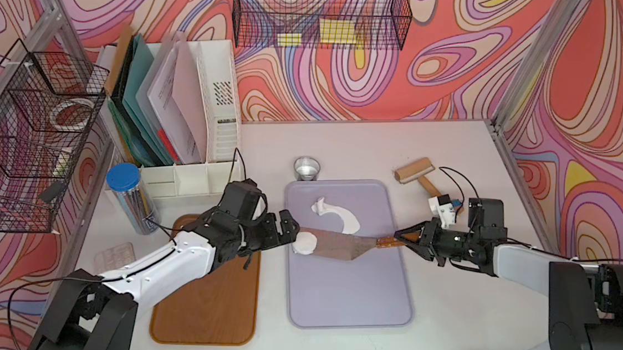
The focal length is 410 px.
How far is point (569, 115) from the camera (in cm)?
95.7
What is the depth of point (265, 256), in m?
0.955
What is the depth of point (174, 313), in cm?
87.0
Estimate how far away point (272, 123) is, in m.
1.260
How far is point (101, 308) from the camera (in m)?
0.481
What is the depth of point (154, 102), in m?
0.885
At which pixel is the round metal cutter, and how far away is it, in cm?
(306, 167), 111.4 cm
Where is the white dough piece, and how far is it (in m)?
(350, 225), 1.000 m
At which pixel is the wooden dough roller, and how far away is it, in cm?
(415, 171), 109.7 cm
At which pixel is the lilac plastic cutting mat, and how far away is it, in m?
(367, 291), 0.894 m
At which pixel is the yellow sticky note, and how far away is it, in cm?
(331, 30), 91.7 cm
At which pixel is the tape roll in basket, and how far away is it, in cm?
(55, 114), 87.9 cm
